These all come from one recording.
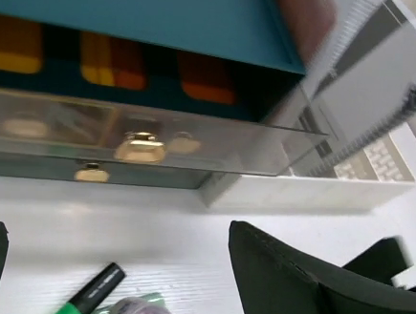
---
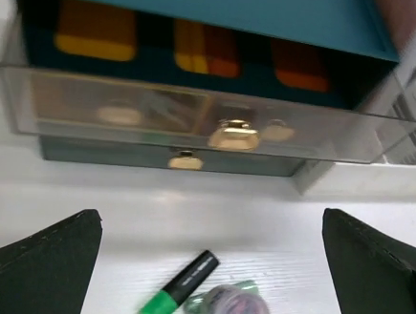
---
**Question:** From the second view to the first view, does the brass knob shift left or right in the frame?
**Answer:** left

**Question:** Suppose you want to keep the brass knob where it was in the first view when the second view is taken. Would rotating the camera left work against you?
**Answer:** yes

